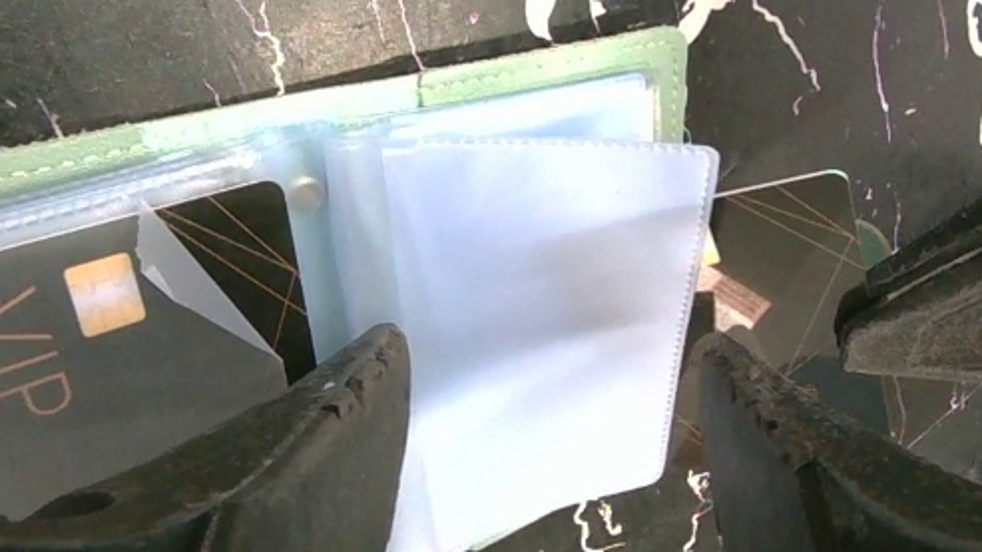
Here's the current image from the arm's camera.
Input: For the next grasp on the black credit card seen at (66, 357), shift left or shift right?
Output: Left.
